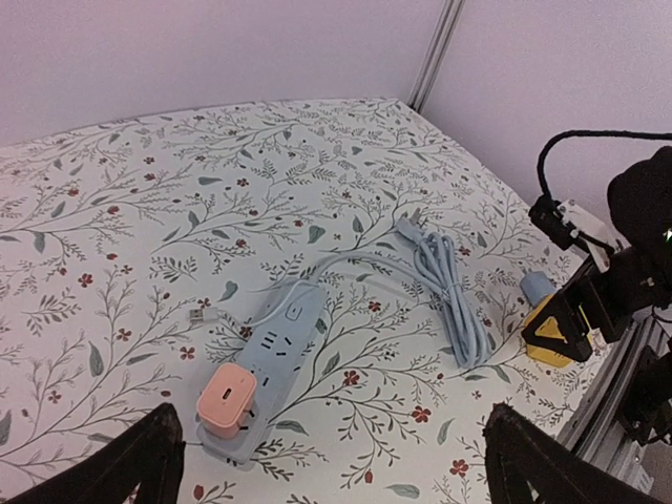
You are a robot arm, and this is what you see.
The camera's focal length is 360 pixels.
From where the picture was taken, the blue-grey power strip @ (275,338) is about 287 mm away.
Measured from the camera, the pink plug @ (226,398) is 203 mm away.
Comparing how far the thin white lead @ (200,312) and the spot at pixel (166,400) are from the camera, the nearer is the spot at pixel (166,400).
Measured from the camera, the spot at pixel (359,170) sits behind the spot at pixel (529,324) by 241 mm.
Depth comparison of the spot at pixel (602,485) and the spot at pixel (481,182): the farther is the spot at pixel (481,182).
From the lens, the spot at pixel (267,254) is about 385 mm away.
The camera is separated from the spot at pixel (67,214) by 347 mm.
